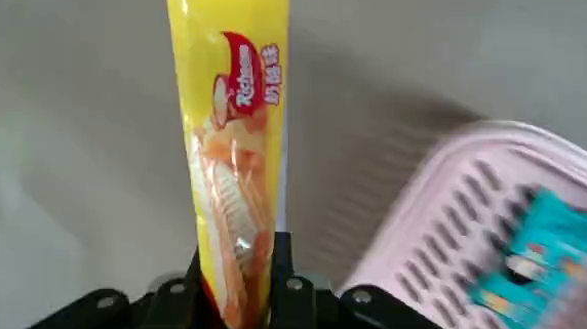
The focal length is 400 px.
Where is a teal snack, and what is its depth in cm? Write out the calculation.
Position in the image: (548, 252)
Edge pixels: (503, 318), (577, 209)
Size in pixels = √((577 - 503)² + (318 - 209)²) = 132 px
Physical size ≈ 11.4 cm
Depth = focal length · physical size / size in pixels = 400 · 11.4 / 132 = 34.5 cm
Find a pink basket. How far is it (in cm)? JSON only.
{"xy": [461, 208], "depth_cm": 38.4}
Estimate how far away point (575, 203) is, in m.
0.344
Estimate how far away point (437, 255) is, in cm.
39.7
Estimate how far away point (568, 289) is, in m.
0.355
